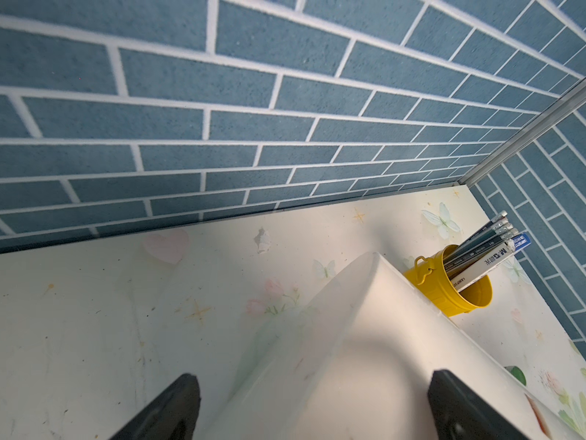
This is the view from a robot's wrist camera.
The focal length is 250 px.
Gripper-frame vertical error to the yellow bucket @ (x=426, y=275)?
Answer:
Down 13.3 cm
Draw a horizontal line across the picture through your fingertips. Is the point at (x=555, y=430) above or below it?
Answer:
Below
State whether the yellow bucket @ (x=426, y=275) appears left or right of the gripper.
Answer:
Right
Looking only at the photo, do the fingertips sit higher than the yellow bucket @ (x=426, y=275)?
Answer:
No
